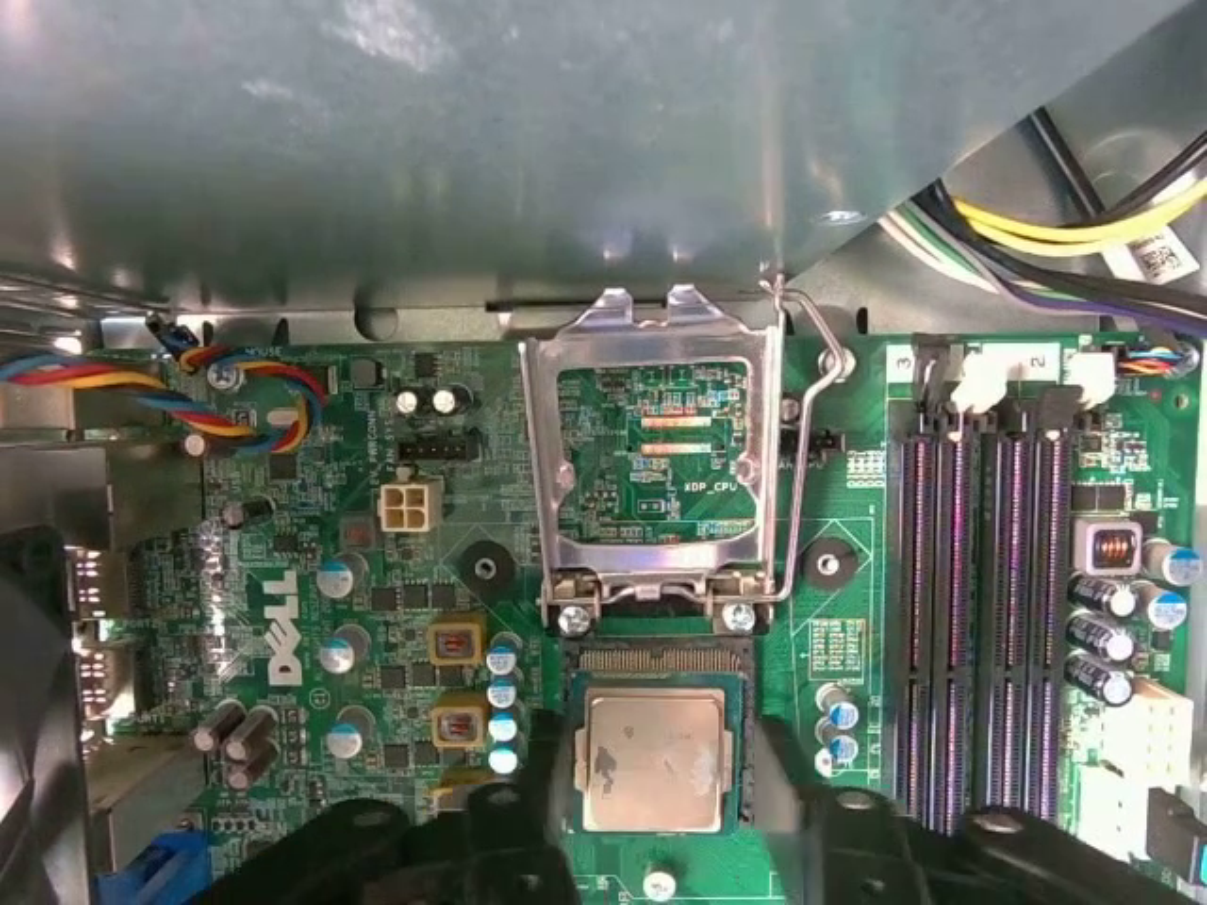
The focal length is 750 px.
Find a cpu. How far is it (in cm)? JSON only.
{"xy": [655, 758], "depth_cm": 15.8}
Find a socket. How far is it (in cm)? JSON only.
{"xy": [651, 658], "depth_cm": 16.3}
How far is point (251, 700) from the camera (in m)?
0.167
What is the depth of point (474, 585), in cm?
16.3
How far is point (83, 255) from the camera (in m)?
0.106
